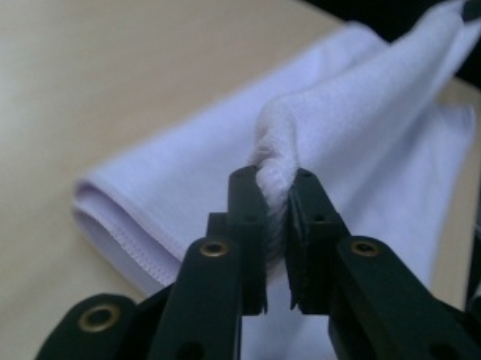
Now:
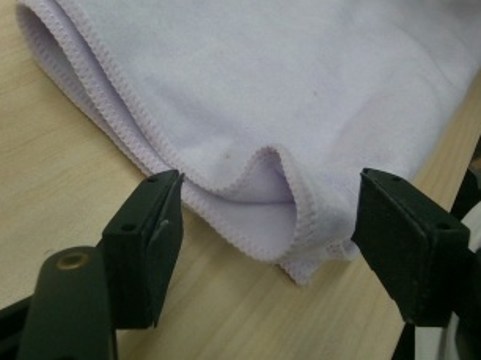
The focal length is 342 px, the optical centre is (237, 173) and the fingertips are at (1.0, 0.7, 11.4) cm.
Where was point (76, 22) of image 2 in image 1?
[132, 214]
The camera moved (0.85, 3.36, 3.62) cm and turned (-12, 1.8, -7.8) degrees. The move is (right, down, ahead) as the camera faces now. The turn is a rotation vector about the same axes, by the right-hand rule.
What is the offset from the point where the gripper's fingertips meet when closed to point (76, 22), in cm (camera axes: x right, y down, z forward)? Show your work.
Match in image 1: (132, 214)
Lens distortion: small
Without the rotation = (132, 214) rotated by (12, -1.8, 7.8) degrees = (120, 127)
Parallax in y = 127 - 22 = 105 px
Pixels from centre = 127 - 173 = -46 px
Depth = (focal length * move down - pixels from centre * move ahead) / parallax = (342 * 3.36 - (-46) * 3.62) / 105 = (1149.12 - (-166.52)) / 105 = 1315.64 / 105 = 12.5 cm
Right of the camera = (x - centre x) * depth / focal length = (76 - 237) * 12.5 / 342 = -5.9 cm
Down from the camera = (y - centre y) * depth / focal length = (22 - 173) * 12.5 / 342 = -5.5 cm
Offset = (right, down, depth) - fingertips = (-5.9, -5.5, 12.5) - (1.0, 0.7, 11.4) = (-6.9, -6.2, 1.1) cm
Would closing now pinch that exact spot? no
